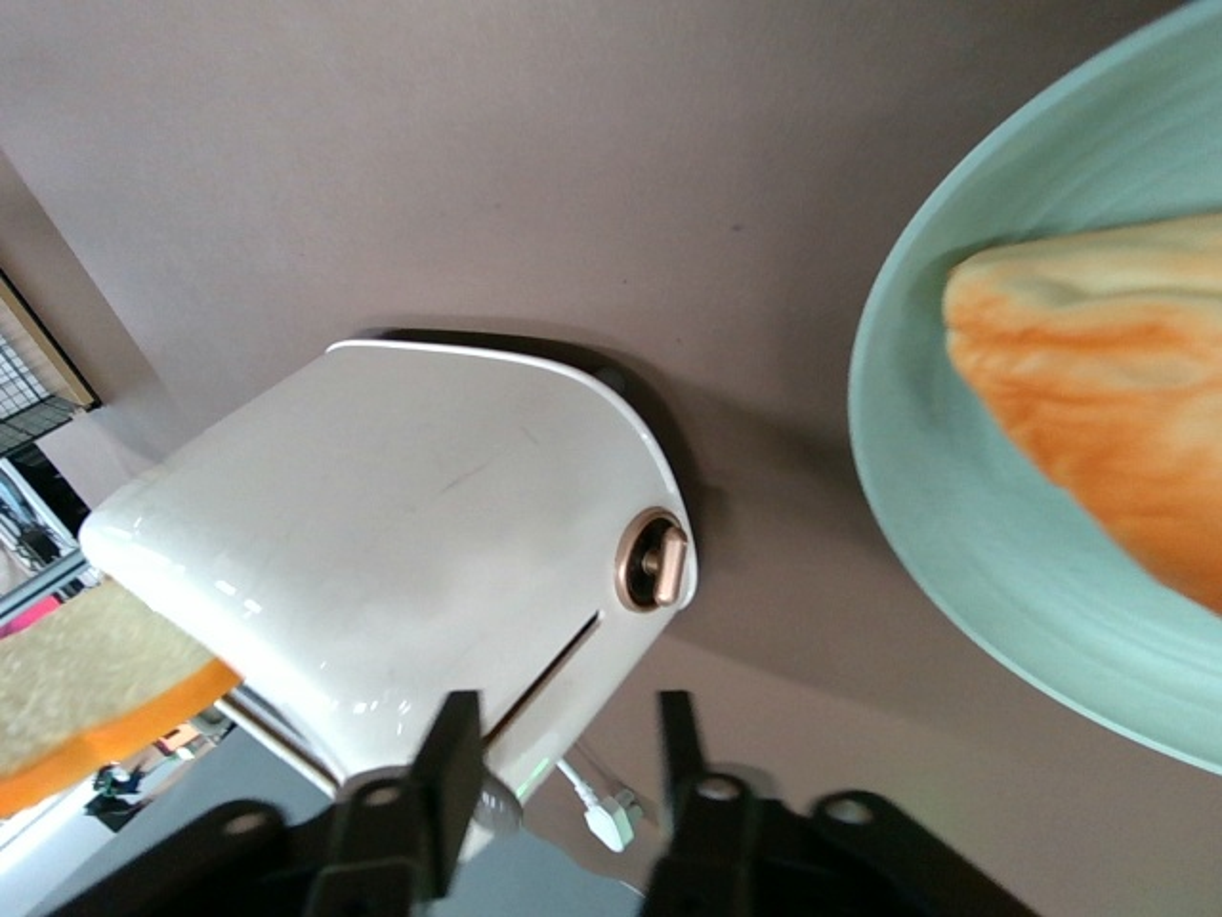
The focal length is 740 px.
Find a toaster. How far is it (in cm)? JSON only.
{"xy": [401, 554], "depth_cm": 22.0}
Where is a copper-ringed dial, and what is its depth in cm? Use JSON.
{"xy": [655, 566], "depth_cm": 27.1}
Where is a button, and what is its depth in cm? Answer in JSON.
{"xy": [501, 812], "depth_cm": 20.3}
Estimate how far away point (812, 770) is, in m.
0.383
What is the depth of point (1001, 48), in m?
0.157
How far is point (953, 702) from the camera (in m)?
0.288
